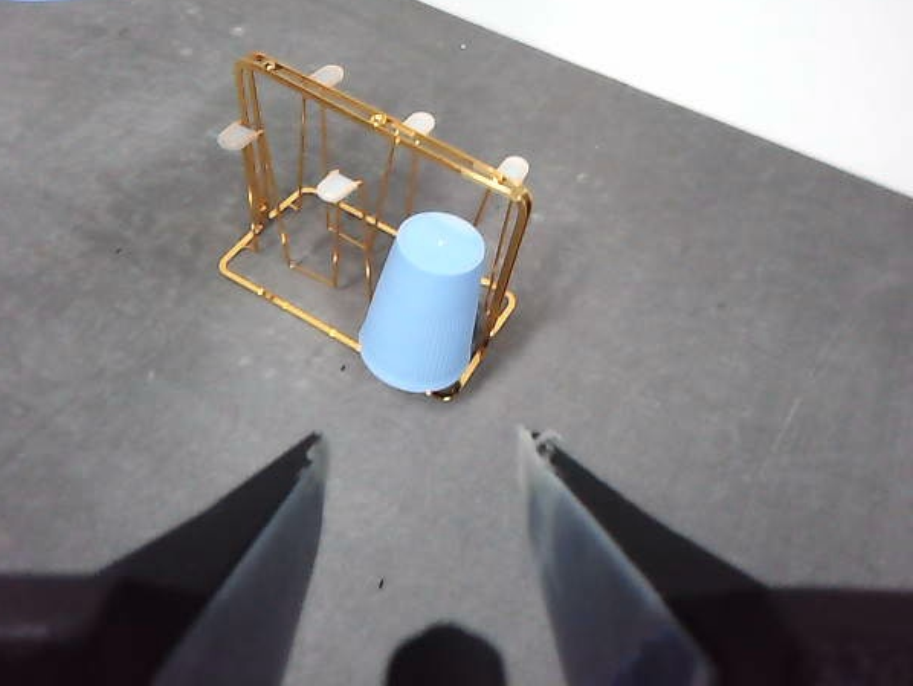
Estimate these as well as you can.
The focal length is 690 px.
Tell the distance of the fingers tips to the blue cup at pixel (416, 333). Use millimetres. Just the number.
=> 289
